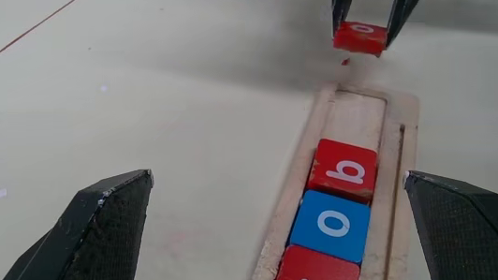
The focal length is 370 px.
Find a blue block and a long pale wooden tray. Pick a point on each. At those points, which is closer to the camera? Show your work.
Blue block: at (331, 223), depth ≈ 16.3 cm
Long pale wooden tray: at (377, 120), depth ≈ 22.1 cm
Comparison: 16.3 < 22.1
Answer: blue block
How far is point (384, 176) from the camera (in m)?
0.189
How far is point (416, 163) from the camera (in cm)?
20.0
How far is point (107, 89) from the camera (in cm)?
25.3
